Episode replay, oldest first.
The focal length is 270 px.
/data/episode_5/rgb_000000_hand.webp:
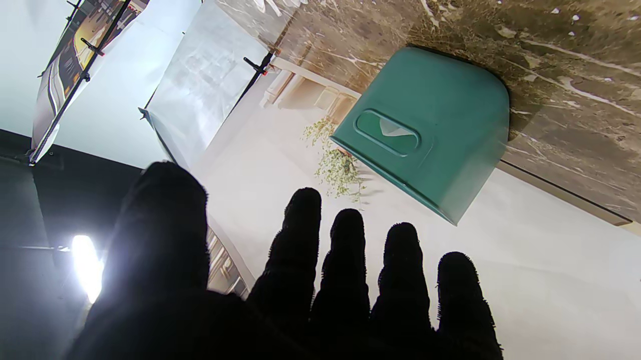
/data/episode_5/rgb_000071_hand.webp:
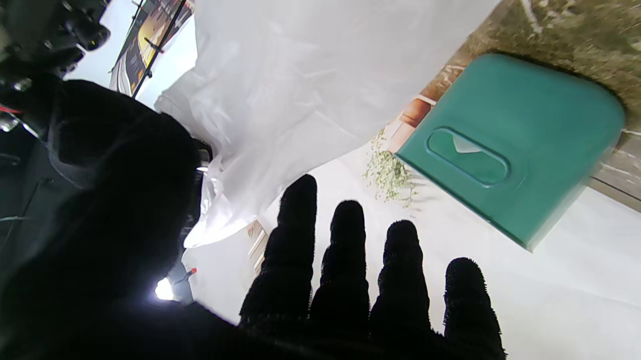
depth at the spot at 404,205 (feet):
2
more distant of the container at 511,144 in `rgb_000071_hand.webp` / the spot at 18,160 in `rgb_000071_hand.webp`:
spot at 18,160 in `rgb_000071_hand.webp`
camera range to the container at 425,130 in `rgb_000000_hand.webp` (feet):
1
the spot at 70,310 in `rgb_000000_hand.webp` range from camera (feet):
8
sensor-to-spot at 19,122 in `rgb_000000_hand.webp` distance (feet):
9
